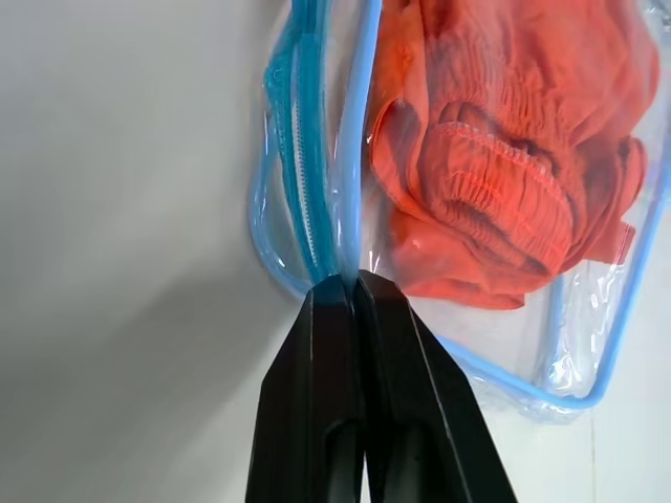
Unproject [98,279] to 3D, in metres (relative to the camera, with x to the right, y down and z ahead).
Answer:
(-0.055, 0.007, 0.098)

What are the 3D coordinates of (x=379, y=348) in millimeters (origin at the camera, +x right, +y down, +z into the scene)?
(8, 16, 67)

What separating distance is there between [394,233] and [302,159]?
0.04 metres

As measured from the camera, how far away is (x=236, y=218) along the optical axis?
0.12 meters

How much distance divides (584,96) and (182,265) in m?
0.15

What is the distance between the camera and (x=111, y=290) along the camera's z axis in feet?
0.33

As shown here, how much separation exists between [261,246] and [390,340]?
0.188 feet

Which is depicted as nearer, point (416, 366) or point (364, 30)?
point (416, 366)

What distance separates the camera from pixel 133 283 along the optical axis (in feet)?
0.33

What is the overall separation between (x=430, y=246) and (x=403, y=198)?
0.71 inches

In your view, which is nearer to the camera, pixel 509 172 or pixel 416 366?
pixel 416 366

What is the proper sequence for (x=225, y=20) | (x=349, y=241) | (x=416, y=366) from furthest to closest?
1. (x=225, y=20)
2. (x=349, y=241)
3. (x=416, y=366)

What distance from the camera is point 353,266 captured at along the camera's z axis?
8.8cm

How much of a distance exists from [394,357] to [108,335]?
71 millimetres

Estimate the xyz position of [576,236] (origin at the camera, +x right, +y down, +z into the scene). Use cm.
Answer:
(9.4, -0.5, 15.6)

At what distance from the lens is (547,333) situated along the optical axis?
0.18 metres

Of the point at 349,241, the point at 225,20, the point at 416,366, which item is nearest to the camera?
the point at 416,366

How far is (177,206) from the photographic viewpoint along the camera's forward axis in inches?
4.28

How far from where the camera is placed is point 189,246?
10.9 cm

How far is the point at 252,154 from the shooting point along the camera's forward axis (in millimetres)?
119

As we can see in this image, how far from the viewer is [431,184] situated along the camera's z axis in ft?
0.40

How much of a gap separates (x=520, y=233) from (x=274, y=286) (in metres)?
0.08

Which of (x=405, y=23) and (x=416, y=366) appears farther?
(x=405, y=23)
